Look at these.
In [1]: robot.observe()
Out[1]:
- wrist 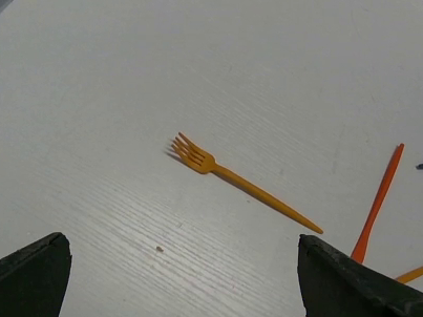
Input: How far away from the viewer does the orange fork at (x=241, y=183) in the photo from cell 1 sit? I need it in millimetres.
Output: Approx. 414 mm.
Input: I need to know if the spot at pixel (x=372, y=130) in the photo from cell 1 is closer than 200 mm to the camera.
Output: No.
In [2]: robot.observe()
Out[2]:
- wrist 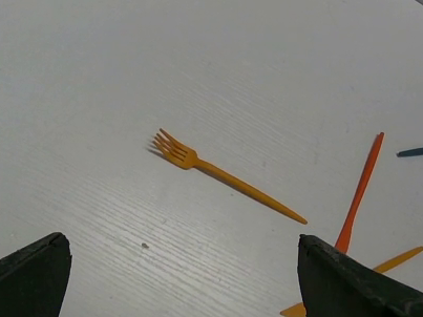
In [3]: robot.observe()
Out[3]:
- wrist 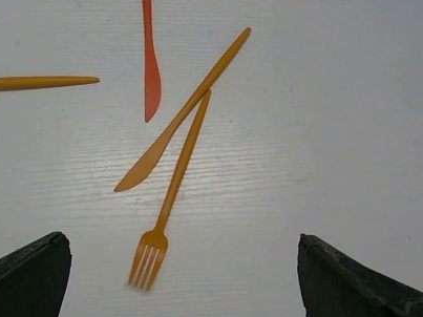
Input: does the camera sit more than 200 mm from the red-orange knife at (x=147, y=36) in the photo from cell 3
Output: Yes.
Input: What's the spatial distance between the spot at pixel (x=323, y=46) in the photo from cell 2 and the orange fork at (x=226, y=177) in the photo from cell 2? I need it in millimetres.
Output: Approx. 224 mm.
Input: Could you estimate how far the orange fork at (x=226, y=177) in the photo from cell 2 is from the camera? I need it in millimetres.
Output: Approx. 415 mm.
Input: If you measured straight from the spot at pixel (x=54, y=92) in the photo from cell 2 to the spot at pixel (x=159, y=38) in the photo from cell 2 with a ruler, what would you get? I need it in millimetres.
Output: Approx. 130 mm.
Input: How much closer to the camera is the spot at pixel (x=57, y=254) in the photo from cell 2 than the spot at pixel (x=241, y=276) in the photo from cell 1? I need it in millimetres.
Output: 248 mm.
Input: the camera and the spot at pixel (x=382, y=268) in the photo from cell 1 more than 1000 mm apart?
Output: No.
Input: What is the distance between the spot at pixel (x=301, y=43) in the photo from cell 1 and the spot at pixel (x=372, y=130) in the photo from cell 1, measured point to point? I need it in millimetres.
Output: Approx. 131 mm.
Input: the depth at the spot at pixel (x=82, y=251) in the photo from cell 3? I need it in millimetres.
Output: Approx. 317 mm.
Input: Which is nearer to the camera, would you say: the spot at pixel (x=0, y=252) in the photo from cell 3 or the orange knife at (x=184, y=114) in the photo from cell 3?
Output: The spot at pixel (x=0, y=252) in the photo from cell 3.
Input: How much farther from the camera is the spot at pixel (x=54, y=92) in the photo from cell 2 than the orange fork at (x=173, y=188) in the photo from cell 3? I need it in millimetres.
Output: 57 mm.
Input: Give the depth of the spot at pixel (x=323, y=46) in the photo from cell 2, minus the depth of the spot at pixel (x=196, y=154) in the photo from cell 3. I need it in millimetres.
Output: 170 mm.
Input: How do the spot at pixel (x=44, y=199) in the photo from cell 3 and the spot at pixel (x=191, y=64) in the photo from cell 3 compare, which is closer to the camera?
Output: The spot at pixel (x=44, y=199) in the photo from cell 3.
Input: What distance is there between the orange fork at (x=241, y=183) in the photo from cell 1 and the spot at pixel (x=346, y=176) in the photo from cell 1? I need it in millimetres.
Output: Approx. 125 mm.
